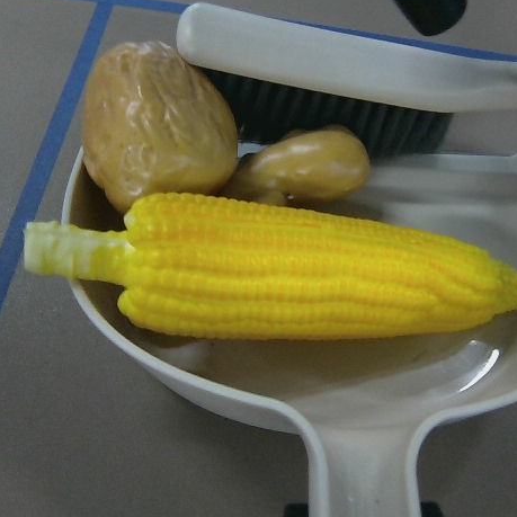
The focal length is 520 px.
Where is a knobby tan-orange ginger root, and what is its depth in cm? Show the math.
Position in the image: (301, 166)
Edge pixels: (290, 134), (298, 200)
Size in the image = sqrt((298 - 290)^2 + (200 - 134)^2) = 66 px
True size ≈ 3.0 cm
Distance from the camera = focal length * true size / size in the image = 520 * 3.0 / 66 = 23.6 cm
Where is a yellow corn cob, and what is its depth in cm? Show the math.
Position in the image: (301, 269)
Edge pixels: (273, 339), (285, 208)
Size in the image = sqrt((285 - 273)^2 + (339 - 208)^2) = 132 px
True size ≈ 4.9 cm
Distance from the camera = focal length * true size / size in the image = 520 * 4.9 / 132 = 19.3 cm
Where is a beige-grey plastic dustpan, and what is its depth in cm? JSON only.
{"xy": [504, 314], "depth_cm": 24.9}
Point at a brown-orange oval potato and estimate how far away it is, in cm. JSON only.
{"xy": [154, 124], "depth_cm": 18.5}
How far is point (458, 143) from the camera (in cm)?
31.4
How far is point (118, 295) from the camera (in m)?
0.184
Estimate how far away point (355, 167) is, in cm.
22.8
